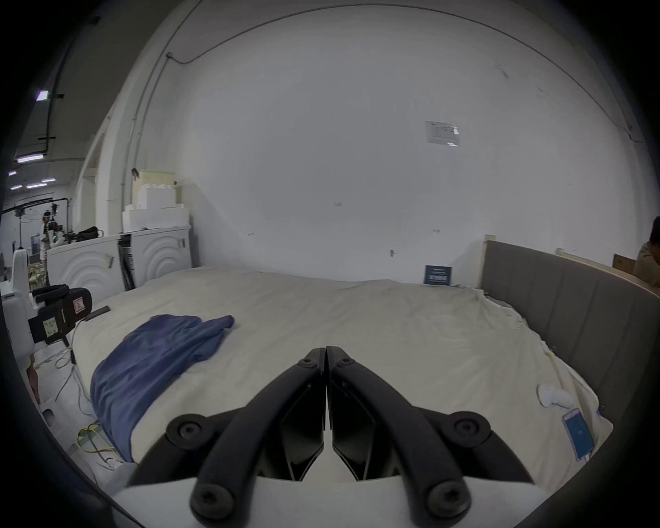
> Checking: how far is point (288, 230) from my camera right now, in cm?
126.3 centimeters
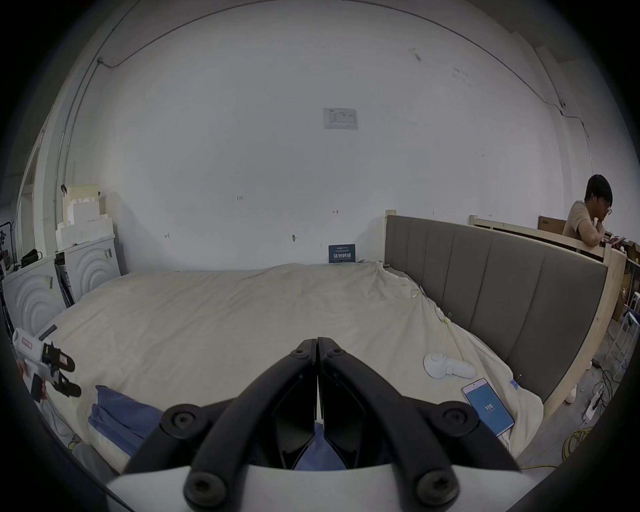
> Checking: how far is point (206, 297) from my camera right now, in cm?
74.5 centimeters
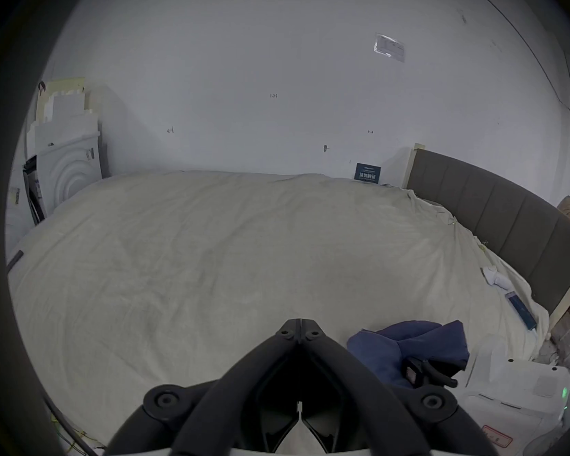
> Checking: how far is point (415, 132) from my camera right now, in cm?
101.3 centimeters
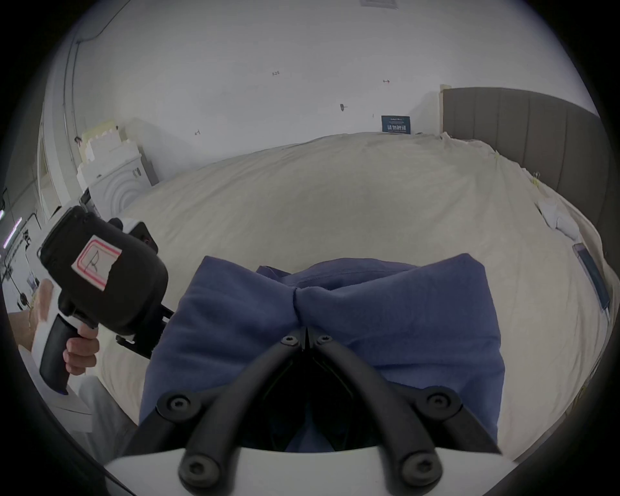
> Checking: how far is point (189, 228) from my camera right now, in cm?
30.3 centimeters
